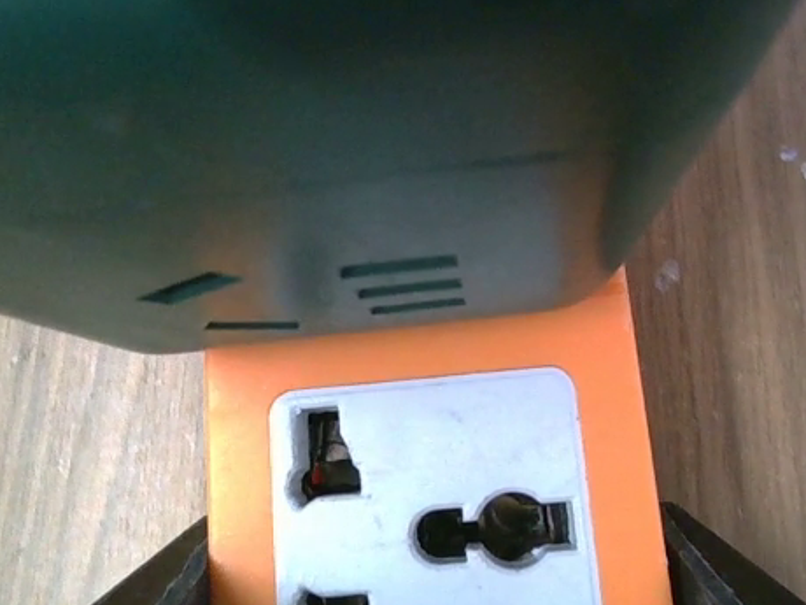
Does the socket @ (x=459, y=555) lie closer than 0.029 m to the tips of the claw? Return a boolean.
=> true
